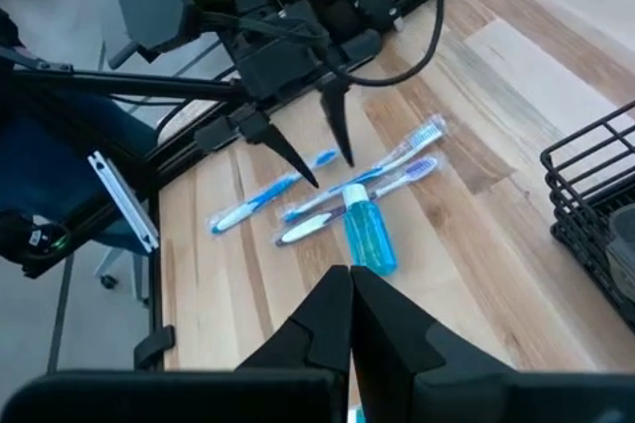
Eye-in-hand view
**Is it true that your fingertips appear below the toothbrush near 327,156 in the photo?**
Yes

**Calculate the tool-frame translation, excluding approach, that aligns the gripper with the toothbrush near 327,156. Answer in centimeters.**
1.0 centimeters right, 5.8 centimeters down

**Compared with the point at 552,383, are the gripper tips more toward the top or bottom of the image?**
Top

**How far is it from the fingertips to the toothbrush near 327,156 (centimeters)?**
Approximately 37.9 centimeters

